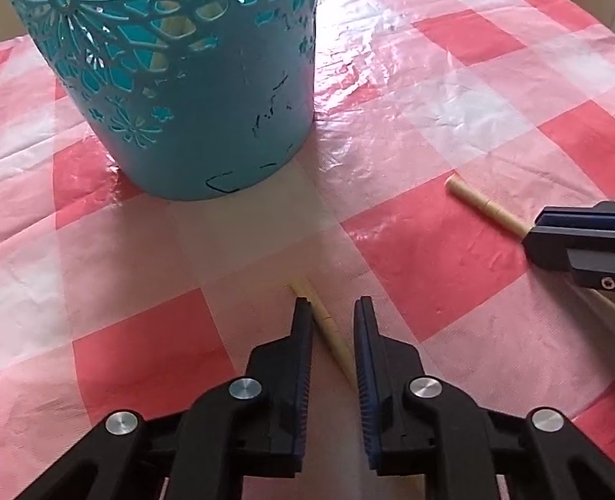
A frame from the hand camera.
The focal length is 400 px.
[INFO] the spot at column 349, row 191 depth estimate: 160 mm
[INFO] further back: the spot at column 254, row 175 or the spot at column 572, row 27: the spot at column 572, row 27
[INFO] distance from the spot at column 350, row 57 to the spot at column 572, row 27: 182 mm
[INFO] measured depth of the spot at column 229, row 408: 71 mm
